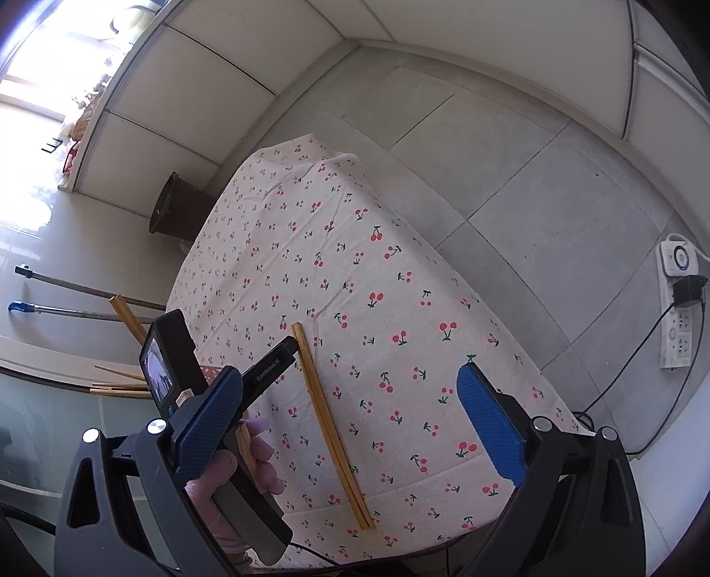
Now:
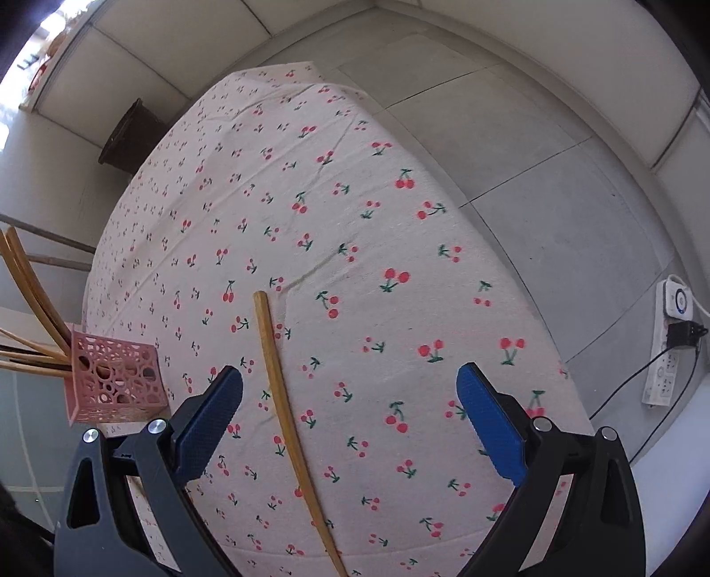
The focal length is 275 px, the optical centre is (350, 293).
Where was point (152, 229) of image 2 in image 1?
[219, 287]
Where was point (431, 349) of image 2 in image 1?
[399, 337]
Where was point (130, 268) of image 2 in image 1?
[205, 317]
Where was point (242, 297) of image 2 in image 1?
[292, 324]
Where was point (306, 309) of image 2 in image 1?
[329, 325]
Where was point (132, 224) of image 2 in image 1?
[201, 284]
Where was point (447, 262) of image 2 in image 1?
[403, 283]
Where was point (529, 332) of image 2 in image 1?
[460, 318]
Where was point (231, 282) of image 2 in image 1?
[284, 316]
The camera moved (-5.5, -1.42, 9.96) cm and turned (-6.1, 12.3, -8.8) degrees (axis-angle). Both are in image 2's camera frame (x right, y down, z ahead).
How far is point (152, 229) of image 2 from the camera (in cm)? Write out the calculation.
In image 1: (219, 287)
Lens distortion: too large to triangulate
Estimated depth ≈ 25.9 cm
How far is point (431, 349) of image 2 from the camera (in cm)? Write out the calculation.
In image 1: (399, 337)
Lens distortion: small
Without the rotation = (399, 337) rotated by (6.1, -12.3, 8.8) degrees = (335, 309)
Shift in x = 335 - 431 = -96 px
Pixels from centre = 335 - 350 = -15 px
Depth = (focal length × move right - pixels from centre × move ahead) / shift = (275 × (-5.5) - (-15) × 9.96) / (-96) = (-1512.5 - (-149.4)) / (-96) = -1363.1 / (-96) = 14.2 cm
